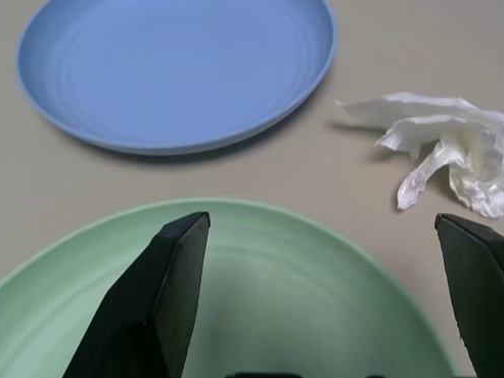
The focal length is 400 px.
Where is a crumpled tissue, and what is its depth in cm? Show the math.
Location: (489, 156)
Endpoints: (462, 202), (470, 103)
Size in the image = √((470 − 462)² + (202 − 103)²) = 99 px
Physical size ≈ 5.0 cm
Depth = focal length × physical size ÷ size in the image = 400 × 5.0 ÷ 99 = 20.2 cm
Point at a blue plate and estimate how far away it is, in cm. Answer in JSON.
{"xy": [178, 52], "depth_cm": 26.4}
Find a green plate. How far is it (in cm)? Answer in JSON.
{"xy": [264, 303], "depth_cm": 17.4}
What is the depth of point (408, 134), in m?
0.200
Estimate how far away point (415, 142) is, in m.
0.205
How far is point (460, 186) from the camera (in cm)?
20.2
